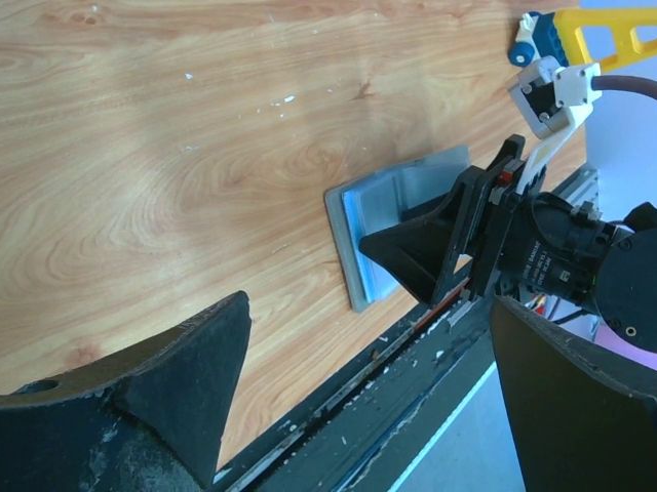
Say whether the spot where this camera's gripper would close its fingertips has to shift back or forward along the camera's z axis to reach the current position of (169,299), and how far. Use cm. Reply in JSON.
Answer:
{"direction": "forward", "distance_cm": 11.8}

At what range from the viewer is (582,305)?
25.4cm

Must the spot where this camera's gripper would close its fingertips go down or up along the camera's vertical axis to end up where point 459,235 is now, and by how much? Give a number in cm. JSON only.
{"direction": "up", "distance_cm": 2.5}

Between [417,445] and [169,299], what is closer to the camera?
[169,299]

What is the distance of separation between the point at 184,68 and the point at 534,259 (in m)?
0.24

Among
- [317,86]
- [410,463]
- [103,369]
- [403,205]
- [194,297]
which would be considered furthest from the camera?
[410,463]

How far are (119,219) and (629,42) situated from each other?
518mm

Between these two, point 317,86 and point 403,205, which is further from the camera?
point 403,205

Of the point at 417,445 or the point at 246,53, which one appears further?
the point at 417,445

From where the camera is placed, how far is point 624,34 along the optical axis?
0.44 meters

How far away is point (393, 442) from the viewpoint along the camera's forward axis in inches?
16.36

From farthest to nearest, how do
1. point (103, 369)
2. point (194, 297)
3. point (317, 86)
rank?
point (317, 86) > point (194, 297) > point (103, 369)

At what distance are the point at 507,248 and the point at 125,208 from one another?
0.735ft

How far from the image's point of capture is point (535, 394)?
0.336ft

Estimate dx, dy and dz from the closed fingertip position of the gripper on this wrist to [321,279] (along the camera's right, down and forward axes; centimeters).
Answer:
(-1.8, 0.7, 19.3)

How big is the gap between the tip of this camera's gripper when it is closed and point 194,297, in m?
0.16

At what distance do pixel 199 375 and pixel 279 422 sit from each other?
24.5 centimetres

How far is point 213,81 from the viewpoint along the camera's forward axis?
27.1 centimetres

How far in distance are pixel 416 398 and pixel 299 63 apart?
0.33m

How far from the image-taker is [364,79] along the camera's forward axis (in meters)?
0.35

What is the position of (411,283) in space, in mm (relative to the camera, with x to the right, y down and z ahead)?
(60, 27, 318)

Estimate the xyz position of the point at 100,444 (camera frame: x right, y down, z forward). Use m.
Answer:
(-0.034, 0.030, 0.069)

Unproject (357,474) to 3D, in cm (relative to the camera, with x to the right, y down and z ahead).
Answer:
(2.6, 20.1, 38.7)

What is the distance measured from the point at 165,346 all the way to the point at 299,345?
0.24 m

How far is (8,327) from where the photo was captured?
0.22 m

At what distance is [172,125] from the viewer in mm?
257

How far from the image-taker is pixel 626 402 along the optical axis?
0.07 m
